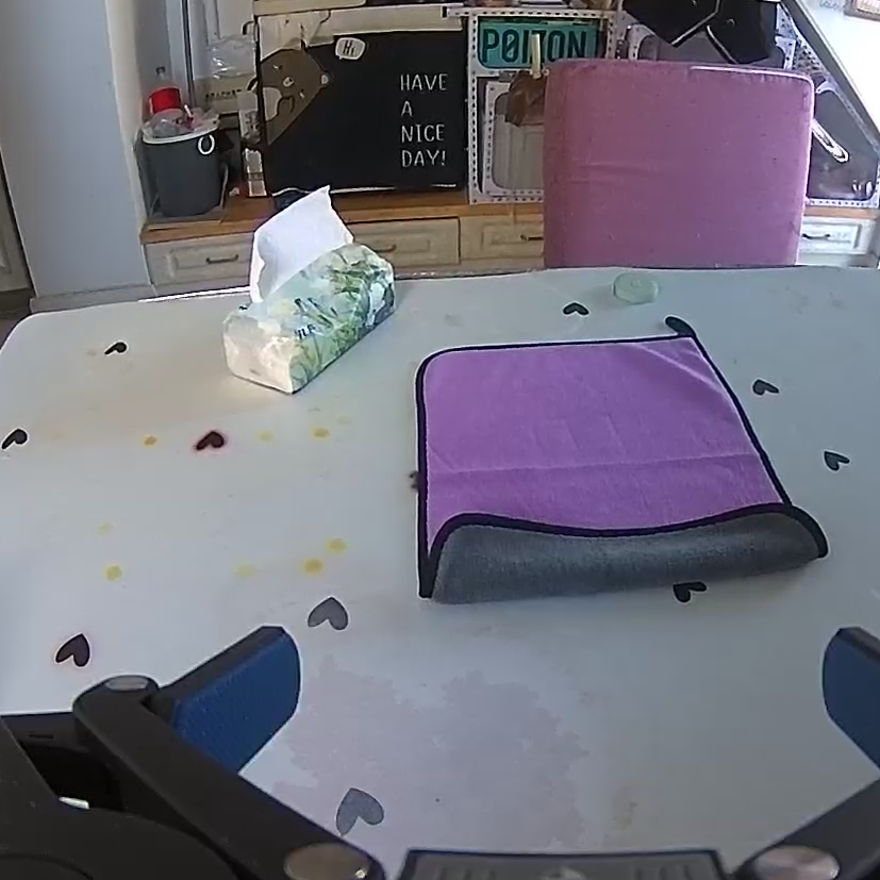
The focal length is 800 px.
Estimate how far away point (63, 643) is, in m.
0.48
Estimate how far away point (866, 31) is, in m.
2.06
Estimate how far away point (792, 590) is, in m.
0.56
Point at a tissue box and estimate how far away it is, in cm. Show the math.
Position in the image: (329, 304)
Endpoints: (286, 281), (337, 358)
Apparent size = √((337 - 286)² + (358 - 281)²) = 92 px
Real size ≈ 8.8 cm
Distance from the camera = focal length × real size / apparent size = 800 × 8.8 / 92 = 76.5 cm
